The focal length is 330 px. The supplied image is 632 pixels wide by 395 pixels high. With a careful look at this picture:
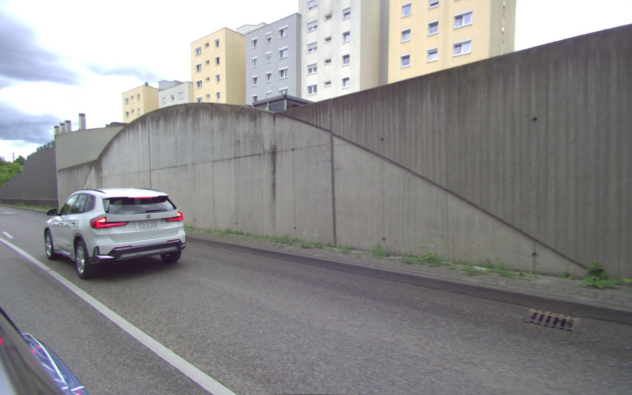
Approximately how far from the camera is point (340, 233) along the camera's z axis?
7.34 meters

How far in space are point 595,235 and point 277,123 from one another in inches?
268

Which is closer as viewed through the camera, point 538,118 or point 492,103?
point 538,118

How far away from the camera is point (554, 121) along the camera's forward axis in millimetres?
4685

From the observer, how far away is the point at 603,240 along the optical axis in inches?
172

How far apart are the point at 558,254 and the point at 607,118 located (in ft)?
6.16

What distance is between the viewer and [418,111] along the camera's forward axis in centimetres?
600

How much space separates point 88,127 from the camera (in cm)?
2825

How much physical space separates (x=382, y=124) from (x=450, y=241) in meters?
2.51

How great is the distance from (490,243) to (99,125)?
32580 mm

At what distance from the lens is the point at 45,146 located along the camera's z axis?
34.2 metres

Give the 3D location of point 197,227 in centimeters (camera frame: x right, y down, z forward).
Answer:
(-223, 59, 641)

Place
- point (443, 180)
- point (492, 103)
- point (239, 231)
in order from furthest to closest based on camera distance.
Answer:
1. point (239, 231)
2. point (443, 180)
3. point (492, 103)

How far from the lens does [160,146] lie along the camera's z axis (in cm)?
1348

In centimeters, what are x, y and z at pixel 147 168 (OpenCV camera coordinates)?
(-716, -120, 1439)

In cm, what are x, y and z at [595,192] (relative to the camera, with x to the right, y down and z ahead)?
(383, -6, 442)

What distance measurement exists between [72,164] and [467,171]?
86.8 feet

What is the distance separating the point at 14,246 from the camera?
8064 mm

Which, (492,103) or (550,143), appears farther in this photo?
(492,103)

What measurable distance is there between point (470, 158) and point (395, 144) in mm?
1406

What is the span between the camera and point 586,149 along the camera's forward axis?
4449mm

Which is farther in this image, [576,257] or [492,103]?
[492,103]

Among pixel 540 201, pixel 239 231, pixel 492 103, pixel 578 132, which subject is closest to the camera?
pixel 578 132
